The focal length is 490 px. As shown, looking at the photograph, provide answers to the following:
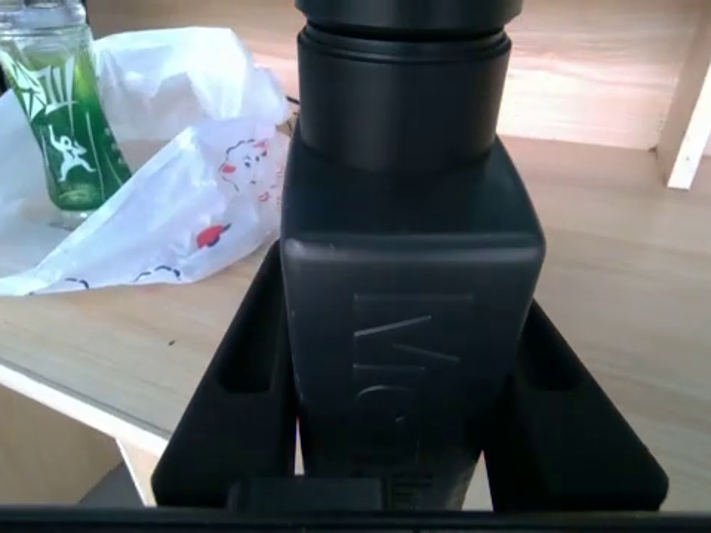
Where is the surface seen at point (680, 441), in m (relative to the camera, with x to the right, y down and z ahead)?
(0.157, 0.085, 0.235)

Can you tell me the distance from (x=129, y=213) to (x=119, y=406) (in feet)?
0.354

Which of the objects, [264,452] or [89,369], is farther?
[89,369]

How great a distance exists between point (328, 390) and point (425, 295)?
0.082ft

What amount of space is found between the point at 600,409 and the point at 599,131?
55.9 cm

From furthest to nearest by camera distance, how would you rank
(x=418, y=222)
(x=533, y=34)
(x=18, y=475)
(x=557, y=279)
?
(x=18, y=475)
(x=533, y=34)
(x=557, y=279)
(x=418, y=222)

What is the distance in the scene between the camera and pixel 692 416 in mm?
248

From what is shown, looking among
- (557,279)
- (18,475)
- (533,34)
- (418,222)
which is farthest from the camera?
(18,475)

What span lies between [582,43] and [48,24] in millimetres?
494

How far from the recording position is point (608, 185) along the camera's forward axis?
1.568 ft

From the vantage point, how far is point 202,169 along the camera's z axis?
296 mm

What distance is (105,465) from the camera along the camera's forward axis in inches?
51.17

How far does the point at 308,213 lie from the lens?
67 mm

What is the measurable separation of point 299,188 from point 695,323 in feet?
1.091

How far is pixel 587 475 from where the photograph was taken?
67 millimetres

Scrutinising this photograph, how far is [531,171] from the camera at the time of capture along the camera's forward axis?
0.507m

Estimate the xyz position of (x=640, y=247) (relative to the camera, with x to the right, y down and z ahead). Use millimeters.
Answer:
(227, -15, 391)

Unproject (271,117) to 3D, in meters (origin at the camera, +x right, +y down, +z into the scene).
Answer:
(-0.071, -0.126, 0.410)

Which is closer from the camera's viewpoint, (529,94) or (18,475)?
(529,94)

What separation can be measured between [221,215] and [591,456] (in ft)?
0.879

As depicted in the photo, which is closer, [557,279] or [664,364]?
[664,364]

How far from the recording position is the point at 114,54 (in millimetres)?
468

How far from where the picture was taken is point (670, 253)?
1.257ft
